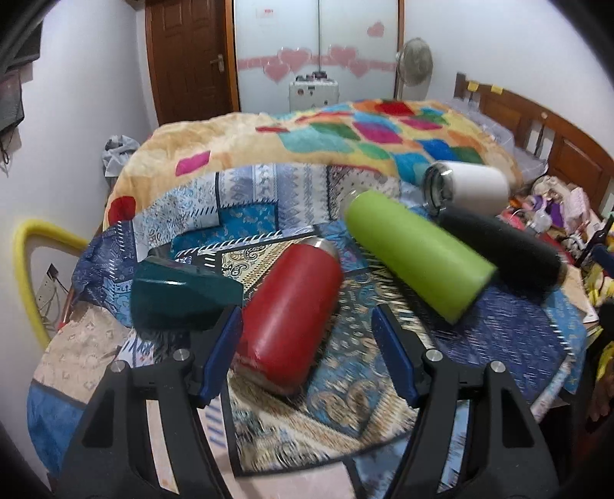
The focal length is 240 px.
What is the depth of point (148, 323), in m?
0.138
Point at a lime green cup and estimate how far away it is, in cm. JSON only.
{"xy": [438, 265], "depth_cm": 17.4}
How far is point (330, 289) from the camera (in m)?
0.169
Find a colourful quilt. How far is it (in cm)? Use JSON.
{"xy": [388, 137], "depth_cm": 67.8}
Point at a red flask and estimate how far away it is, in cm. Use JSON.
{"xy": [286, 316], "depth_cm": 14.2}
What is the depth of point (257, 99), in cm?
168.8
